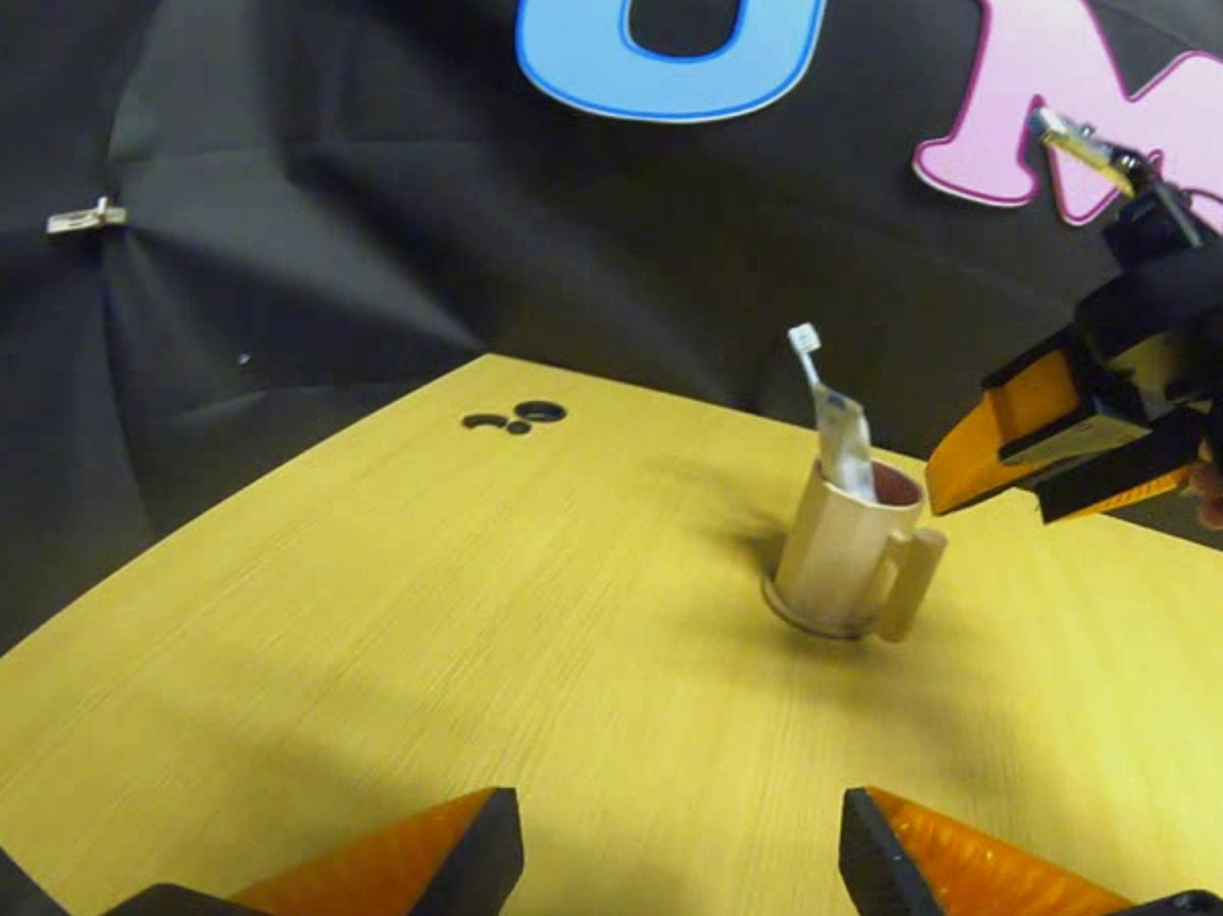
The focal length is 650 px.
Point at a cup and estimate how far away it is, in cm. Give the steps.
Pixel: (849, 579)
Edge pixels: (792, 525), (930, 581)
Size in the image = √((930 − 792)² + (581 − 525)²) = 149 px
Actual size ≈ 9.5 cm
Depth = focal length × actual size / size in the image = 650 × 9.5 / 149 = 41.4 cm
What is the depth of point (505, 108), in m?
0.502
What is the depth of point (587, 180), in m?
0.554
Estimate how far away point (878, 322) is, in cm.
60.6
